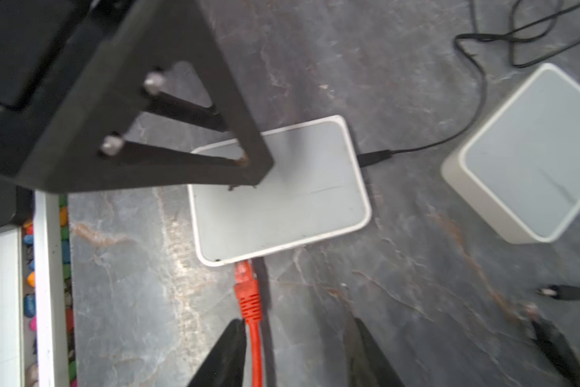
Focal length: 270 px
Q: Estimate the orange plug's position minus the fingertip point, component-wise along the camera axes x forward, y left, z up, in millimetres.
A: 59, 27, -4
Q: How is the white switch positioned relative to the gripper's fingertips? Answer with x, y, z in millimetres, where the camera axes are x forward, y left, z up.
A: 64, 7, 40
